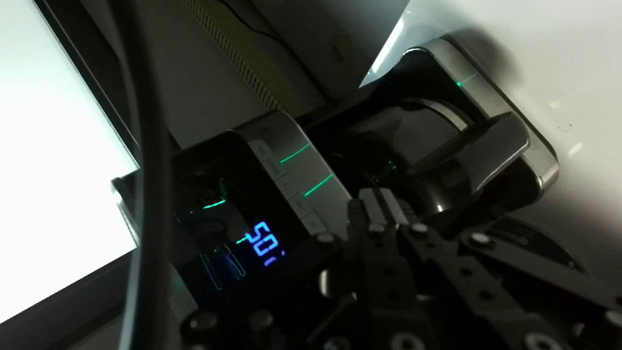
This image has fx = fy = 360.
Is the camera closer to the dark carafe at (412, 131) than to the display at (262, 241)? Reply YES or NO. NO
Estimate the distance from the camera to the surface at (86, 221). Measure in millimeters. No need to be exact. 572
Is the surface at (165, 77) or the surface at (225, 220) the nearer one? surface at (225, 220)
